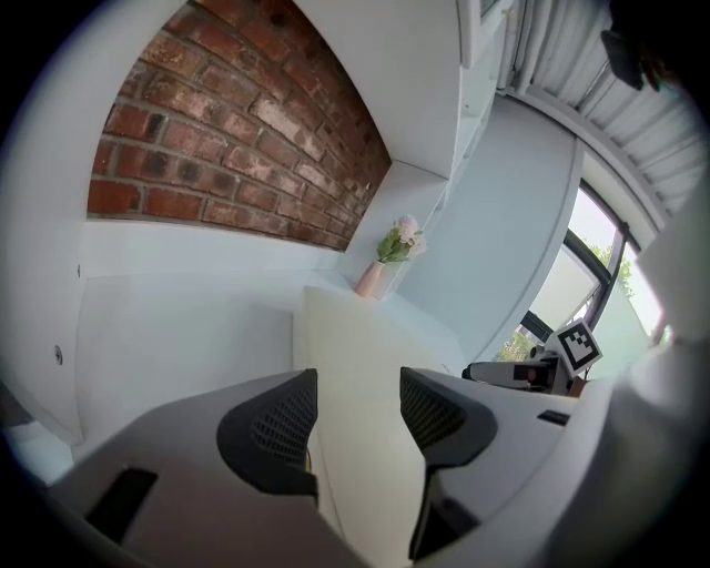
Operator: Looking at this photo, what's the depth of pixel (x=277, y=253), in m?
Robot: Close to 0.400 meters.
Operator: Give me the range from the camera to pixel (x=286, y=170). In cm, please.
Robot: Roughly 35.7 centimeters from the viewpoint.
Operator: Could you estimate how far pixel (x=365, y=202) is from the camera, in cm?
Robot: About 74.8 centimeters.
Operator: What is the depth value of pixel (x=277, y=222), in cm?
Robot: Somewhere near 43.3 centimeters.
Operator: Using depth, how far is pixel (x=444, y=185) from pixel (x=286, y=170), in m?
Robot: Estimated: 0.506 meters.
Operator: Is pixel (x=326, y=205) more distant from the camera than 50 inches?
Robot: No
